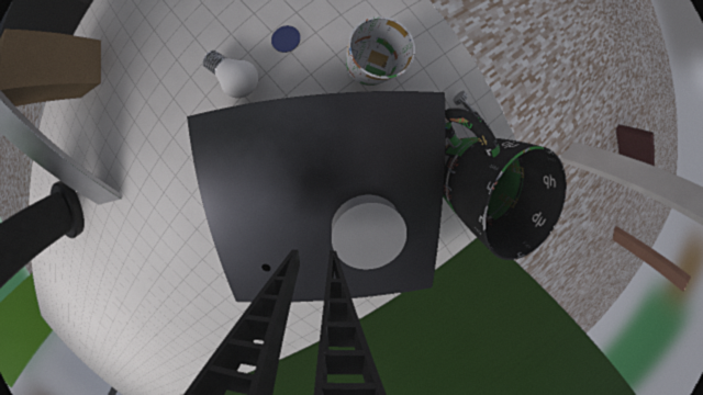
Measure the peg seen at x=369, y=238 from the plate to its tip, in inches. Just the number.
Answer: 0.6
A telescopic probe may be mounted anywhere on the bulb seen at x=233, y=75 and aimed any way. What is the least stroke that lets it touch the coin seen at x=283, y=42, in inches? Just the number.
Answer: 0.9
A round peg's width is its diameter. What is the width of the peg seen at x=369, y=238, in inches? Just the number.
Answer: 1.9
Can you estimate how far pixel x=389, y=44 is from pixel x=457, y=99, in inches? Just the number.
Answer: 2.9
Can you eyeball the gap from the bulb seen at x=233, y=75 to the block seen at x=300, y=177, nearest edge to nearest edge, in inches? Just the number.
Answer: 0.4
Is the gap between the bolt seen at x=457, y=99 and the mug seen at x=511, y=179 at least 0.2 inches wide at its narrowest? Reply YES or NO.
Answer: YES.
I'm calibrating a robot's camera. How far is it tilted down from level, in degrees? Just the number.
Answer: 70
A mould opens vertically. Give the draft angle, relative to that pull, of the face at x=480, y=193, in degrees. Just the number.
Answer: 1
